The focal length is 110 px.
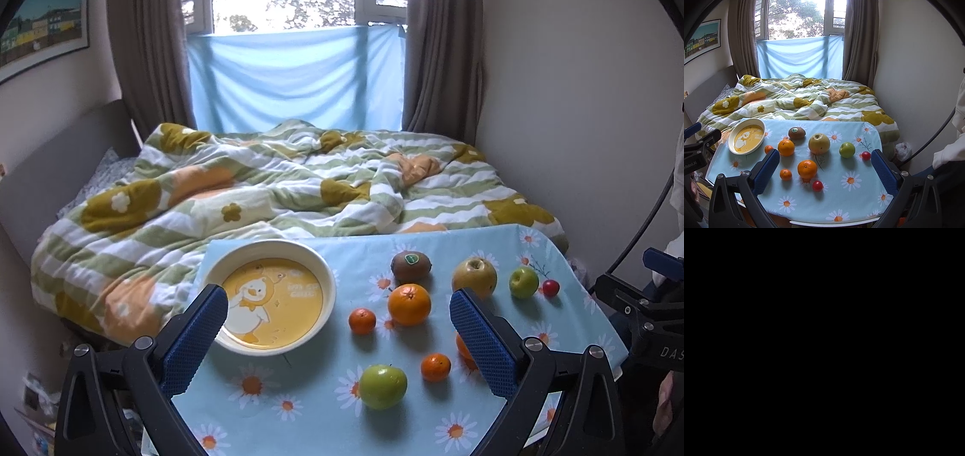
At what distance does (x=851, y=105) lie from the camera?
0.92 meters

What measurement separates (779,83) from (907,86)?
1220 mm

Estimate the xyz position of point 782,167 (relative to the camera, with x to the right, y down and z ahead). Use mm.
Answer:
(-140, 157, 312)

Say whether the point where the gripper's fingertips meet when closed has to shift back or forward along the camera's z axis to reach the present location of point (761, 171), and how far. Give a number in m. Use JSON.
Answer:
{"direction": "back", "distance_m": 0.058}

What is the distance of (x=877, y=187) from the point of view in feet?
0.85

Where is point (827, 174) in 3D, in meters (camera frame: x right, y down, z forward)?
(0.009, 0.170, 0.305)

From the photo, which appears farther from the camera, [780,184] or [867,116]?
[867,116]

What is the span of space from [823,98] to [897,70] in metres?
0.76

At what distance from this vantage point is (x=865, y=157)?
333mm

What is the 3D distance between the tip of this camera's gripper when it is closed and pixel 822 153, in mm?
223

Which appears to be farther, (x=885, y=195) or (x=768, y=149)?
(x=768, y=149)

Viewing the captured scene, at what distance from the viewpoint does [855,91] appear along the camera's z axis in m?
1.07

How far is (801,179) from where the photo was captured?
0.944 feet

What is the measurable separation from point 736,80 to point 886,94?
2134 millimetres

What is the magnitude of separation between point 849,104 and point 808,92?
43.0 centimetres

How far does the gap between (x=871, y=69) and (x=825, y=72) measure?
2.235ft

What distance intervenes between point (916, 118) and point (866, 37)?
1.13 metres

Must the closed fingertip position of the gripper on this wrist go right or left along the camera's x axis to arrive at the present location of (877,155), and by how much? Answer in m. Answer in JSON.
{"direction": "right", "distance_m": 0.053}

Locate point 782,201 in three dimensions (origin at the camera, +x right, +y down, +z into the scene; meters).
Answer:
(-0.119, 0.234, 0.227)

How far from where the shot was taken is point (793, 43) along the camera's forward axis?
1206 millimetres

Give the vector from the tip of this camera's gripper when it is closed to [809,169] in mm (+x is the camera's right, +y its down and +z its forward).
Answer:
(-41, 102, 144)

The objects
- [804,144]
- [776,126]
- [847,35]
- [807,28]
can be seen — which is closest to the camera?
[804,144]

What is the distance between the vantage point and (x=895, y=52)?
726 millimetres

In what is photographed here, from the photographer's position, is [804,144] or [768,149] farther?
[804,144]

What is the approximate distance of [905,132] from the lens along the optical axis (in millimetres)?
702

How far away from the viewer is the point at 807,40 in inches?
47.04

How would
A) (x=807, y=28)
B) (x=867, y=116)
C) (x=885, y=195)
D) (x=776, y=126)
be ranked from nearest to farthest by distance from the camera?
1. (x=885, y=195)
2. (x=776, y=126)
3. (x=867, y=116)
4. (x=807, y=28)
